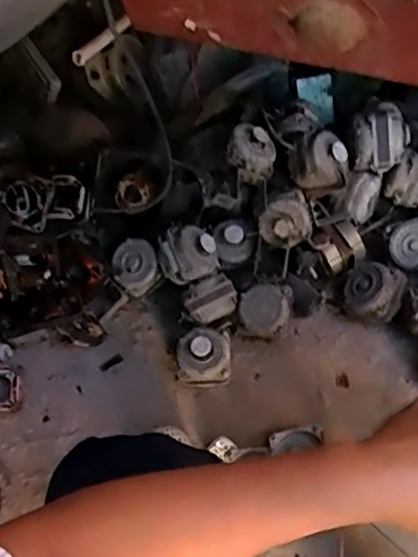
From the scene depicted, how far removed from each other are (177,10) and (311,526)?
0.40m

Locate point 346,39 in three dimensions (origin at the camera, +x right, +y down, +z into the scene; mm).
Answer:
(97, -165, 450)

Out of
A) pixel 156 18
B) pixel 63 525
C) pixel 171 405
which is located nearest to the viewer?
pixel 63 525

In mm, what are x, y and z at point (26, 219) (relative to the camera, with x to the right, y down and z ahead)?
(-270, -82, 926)

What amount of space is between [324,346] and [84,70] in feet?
2.00

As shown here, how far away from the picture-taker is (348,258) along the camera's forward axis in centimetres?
96.9

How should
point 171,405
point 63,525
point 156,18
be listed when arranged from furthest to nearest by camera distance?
1. point 171,405
2. point 156,18
3. point 63,525

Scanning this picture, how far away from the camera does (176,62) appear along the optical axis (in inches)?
43.26

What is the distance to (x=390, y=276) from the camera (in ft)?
2.99

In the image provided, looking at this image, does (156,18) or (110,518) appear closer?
(110,518)

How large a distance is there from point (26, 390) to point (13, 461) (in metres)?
0.11

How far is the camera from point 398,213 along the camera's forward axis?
1007 millimetres

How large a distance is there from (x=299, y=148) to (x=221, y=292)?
25.1 centimetres

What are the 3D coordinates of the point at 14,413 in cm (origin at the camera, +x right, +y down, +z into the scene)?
(-30.9, 21.6, 94.4)

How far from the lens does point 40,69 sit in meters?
1.12

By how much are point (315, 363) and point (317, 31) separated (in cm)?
58.1

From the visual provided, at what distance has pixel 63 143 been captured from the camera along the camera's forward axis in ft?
3.50

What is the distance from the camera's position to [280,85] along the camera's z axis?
41.86 inches

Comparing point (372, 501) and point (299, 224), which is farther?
point (299, 224)

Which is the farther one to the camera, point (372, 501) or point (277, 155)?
point (277, 155)

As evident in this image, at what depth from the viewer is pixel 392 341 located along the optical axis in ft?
3.11

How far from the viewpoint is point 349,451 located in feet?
1.19

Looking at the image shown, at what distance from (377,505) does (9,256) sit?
696mm
